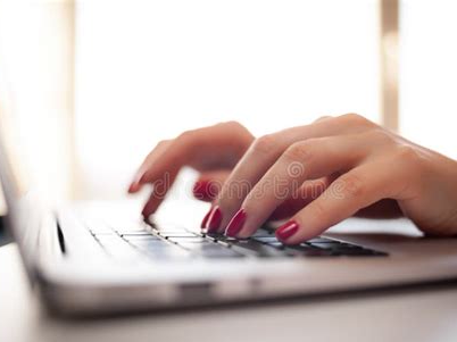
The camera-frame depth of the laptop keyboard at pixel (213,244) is 28.6 cm.
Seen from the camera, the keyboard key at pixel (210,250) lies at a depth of 26.8 cm.
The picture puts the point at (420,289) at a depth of 25.6 cm.
